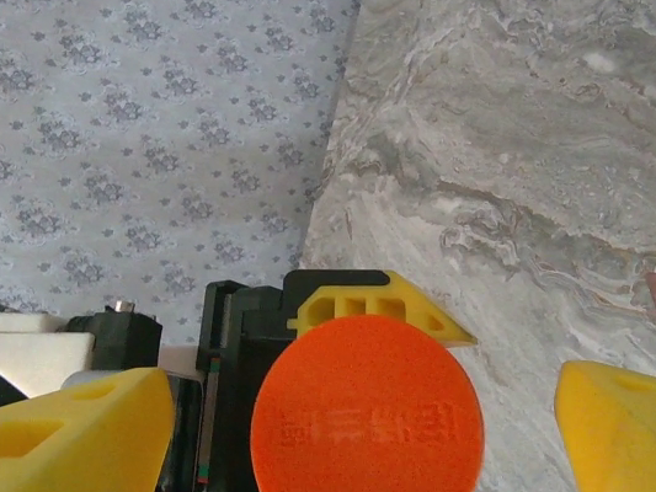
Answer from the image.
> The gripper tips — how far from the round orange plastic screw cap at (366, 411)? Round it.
That's about 0.01 meters.
